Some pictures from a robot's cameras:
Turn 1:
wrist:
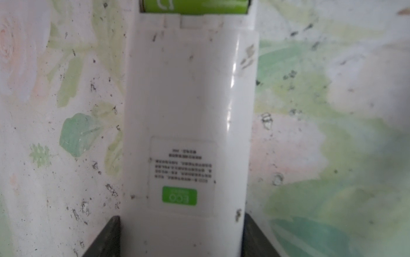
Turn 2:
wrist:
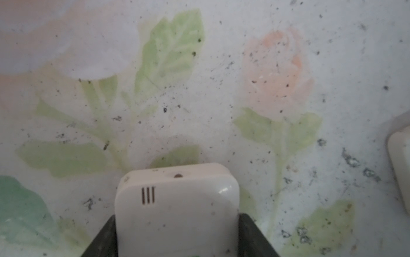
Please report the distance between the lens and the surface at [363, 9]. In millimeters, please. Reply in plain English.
It's 127 millimeters away.
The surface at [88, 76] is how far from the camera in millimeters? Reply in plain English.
The depth is 96 millimeters.
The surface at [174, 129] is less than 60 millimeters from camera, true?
no
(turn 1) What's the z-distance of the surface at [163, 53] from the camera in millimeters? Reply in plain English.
75 millimeters.
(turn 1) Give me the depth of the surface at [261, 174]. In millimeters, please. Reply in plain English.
Somewhere near 100 millimeters.
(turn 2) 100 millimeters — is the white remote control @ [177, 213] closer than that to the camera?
yes
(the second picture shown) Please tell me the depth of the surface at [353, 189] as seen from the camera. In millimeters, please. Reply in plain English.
Depth: 137 millimeters.
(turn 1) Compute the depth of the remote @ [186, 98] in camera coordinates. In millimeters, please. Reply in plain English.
I'd estimate 77 millimeters.
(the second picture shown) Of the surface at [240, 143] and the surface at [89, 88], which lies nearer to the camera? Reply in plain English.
The surface at [89, 88] is in front.
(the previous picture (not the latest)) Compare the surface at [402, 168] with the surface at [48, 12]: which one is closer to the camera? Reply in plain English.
Going with the surface at [402, 168].
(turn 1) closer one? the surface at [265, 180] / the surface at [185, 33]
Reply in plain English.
The surface at [185, 33], by the look of it.
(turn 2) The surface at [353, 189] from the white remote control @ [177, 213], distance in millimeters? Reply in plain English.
My estimate is 116 millimeters.
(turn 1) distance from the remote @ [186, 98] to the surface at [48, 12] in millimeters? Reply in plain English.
Roughly 152 millimeters in a straight line.
